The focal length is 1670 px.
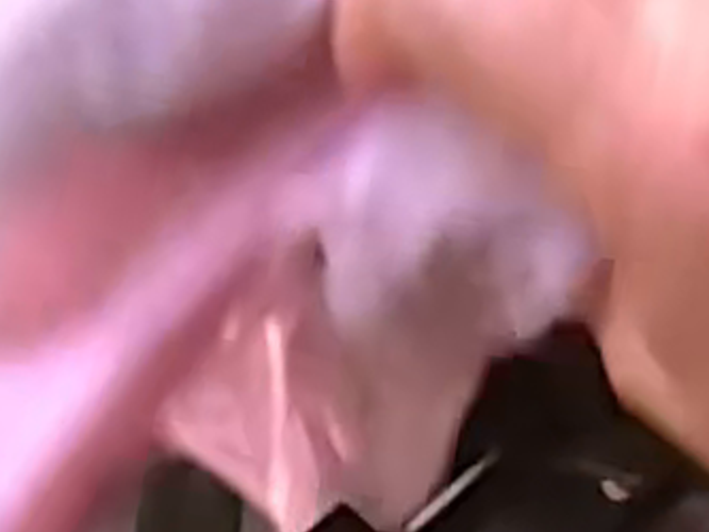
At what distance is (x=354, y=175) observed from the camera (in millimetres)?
247

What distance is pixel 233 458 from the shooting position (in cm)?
38.3

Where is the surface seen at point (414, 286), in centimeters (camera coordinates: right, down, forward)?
(0.9, 0.3, 24.8)

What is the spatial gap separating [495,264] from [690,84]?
2.05 inches

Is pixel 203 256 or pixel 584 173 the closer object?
pixel 584 173

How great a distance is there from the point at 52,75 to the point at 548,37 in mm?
82

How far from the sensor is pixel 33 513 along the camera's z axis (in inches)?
11.09

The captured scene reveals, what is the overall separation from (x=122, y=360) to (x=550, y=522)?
0.129 meters

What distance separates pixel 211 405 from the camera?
372mm

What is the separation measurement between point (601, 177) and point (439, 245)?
4.2 cm

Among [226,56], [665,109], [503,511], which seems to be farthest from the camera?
[503,511]

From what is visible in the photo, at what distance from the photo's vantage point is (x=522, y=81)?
207 mm

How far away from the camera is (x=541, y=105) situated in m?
0.207

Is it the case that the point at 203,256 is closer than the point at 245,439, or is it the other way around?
the point at 203,256

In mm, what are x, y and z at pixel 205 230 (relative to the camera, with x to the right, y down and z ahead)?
(-23, -5, 259)

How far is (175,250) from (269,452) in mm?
130

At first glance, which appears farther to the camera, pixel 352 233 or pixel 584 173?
pixel 352 233

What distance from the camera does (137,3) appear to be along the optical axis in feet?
0.803

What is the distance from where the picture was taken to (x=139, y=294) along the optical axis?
264 millimetres

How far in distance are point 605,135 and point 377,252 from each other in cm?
5.2

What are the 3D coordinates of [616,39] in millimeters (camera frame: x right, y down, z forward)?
(33, -28, 207)

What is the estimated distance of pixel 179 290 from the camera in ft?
0.864

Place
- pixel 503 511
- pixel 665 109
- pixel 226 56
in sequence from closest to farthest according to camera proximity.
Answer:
pixel 665 109 → pixel 226 56 → pixel 503 511
